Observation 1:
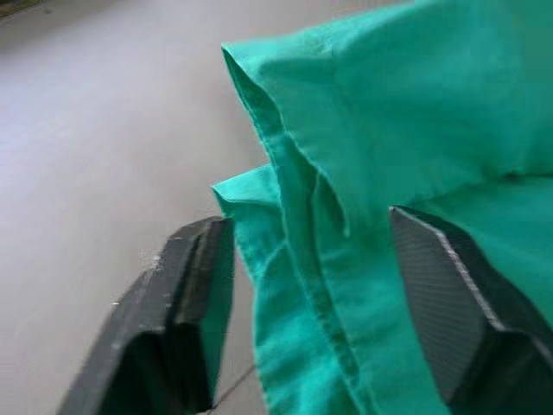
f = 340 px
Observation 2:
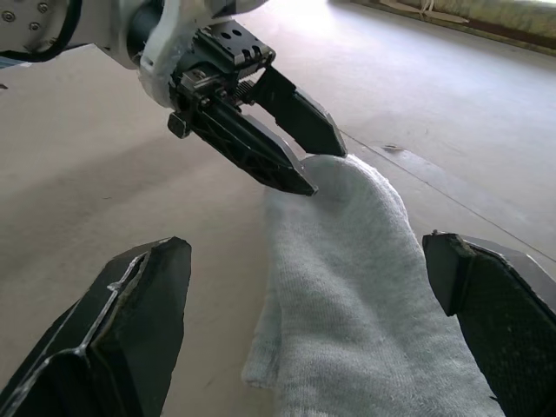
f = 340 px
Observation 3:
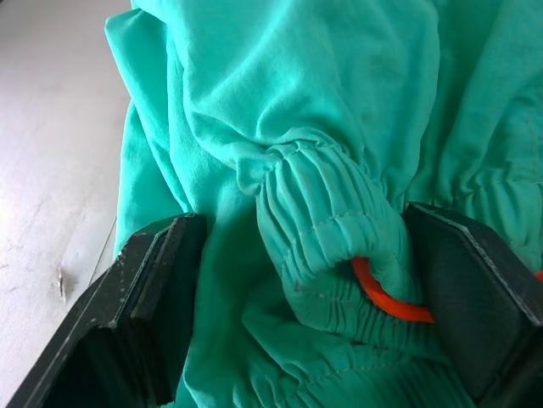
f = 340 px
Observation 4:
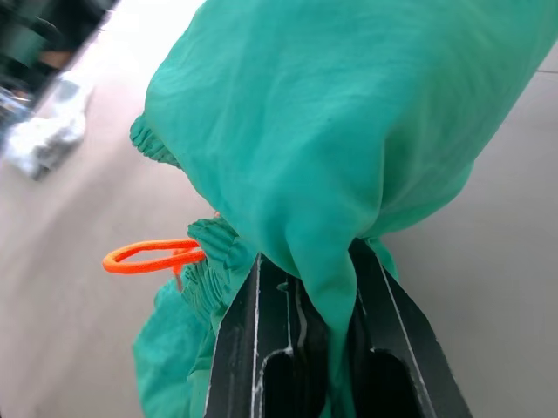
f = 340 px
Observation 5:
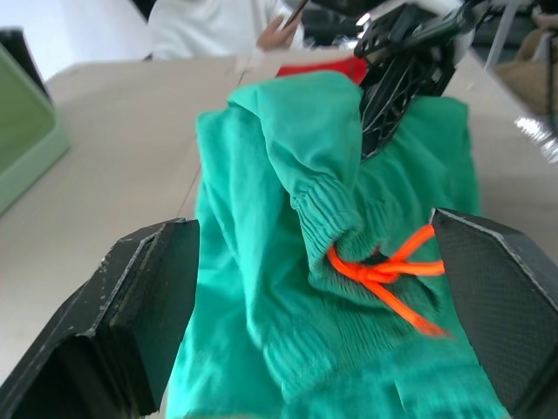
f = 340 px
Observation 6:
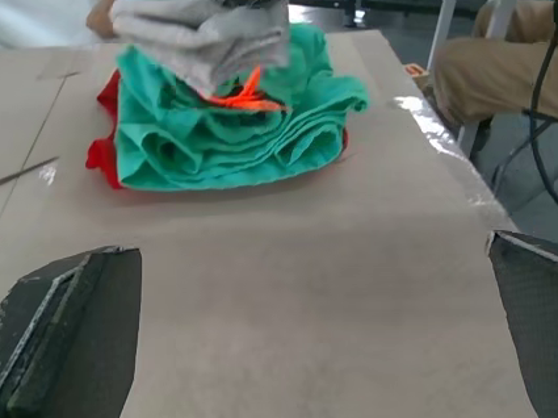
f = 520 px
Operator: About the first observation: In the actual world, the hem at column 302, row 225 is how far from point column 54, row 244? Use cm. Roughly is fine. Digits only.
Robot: 10
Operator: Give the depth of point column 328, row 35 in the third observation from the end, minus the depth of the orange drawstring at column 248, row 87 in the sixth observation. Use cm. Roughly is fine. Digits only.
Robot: -36
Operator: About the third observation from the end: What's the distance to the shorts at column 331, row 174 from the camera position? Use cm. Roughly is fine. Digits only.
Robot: 6
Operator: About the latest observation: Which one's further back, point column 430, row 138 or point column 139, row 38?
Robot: point column 430, row 138
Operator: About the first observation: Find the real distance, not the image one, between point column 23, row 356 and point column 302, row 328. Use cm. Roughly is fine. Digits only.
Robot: 9
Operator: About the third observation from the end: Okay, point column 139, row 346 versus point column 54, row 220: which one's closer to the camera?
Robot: point column 139, row 346
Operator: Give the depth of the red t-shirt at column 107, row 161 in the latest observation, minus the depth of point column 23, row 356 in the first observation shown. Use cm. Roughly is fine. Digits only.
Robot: 32
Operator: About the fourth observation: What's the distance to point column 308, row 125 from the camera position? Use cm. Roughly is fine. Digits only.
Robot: 6
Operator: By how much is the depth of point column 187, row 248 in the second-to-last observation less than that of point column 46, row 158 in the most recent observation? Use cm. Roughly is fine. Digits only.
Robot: 38
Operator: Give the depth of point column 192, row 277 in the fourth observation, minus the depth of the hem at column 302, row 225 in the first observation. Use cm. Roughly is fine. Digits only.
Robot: 3
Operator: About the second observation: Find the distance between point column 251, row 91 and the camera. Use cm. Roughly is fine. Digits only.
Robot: 21
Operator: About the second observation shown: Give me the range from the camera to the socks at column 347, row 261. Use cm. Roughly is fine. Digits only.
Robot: 16
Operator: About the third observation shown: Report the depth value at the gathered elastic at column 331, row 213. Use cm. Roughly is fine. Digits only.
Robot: 7
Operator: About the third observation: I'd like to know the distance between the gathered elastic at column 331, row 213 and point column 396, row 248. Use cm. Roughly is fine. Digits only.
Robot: 2
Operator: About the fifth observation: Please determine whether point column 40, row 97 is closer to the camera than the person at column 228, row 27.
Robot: yes
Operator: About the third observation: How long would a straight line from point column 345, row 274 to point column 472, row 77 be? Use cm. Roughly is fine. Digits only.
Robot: 7
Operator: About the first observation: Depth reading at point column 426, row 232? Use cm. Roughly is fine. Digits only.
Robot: 8
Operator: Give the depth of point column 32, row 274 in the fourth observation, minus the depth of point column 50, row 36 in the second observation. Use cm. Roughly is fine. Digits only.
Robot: 18
